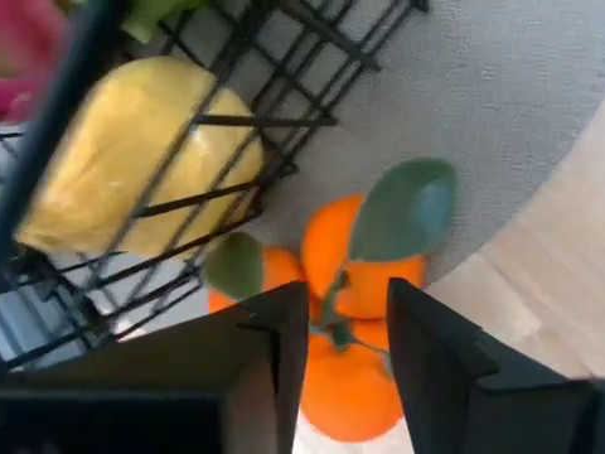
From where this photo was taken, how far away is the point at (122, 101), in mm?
Close to 116 millimetres.
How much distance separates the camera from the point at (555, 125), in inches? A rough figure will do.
I'd estimate 5 inches.
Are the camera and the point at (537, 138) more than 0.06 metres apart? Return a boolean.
True
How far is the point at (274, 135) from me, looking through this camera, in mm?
Approximately 171 millimetres.
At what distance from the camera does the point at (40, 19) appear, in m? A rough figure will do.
Somewhere near 0.15 metres.
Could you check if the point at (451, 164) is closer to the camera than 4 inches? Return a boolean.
False
